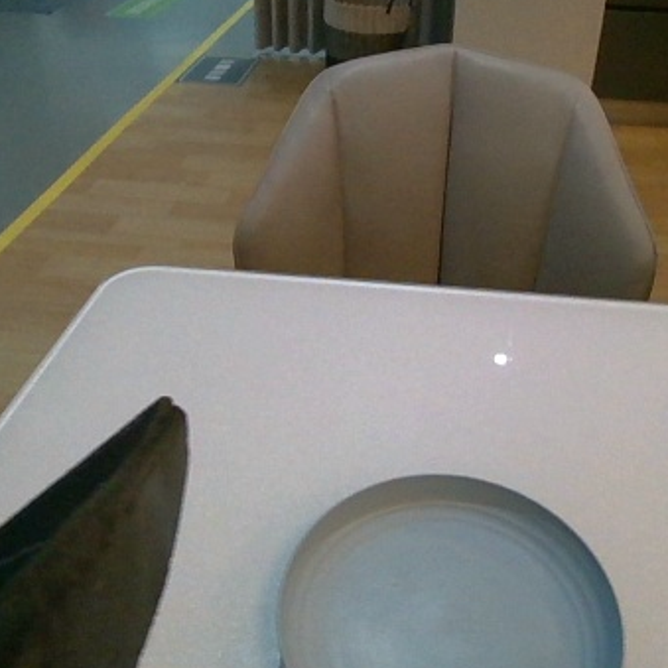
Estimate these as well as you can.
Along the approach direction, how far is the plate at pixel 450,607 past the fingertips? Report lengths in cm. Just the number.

23.1

